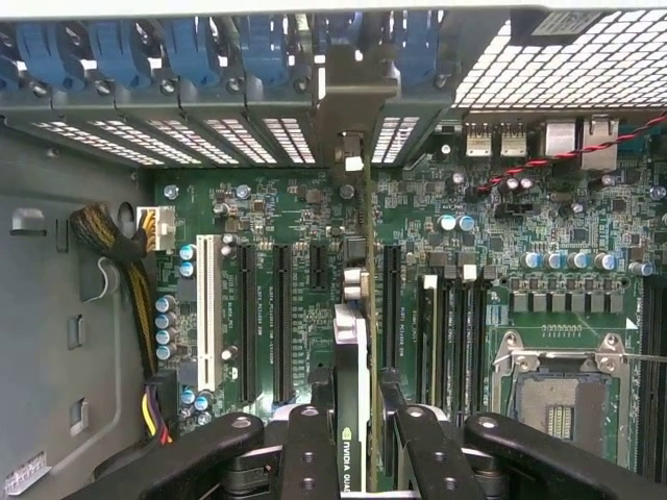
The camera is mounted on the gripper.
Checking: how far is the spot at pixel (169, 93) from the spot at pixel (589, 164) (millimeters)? Roughly 189 mm in a straight line.
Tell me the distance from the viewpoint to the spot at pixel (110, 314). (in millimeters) It's 207 mm away.
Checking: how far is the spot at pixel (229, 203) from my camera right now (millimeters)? About 235 mm from the camera.
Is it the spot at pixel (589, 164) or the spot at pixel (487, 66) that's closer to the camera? The spot at pixel (487, 66) is the nearer one.
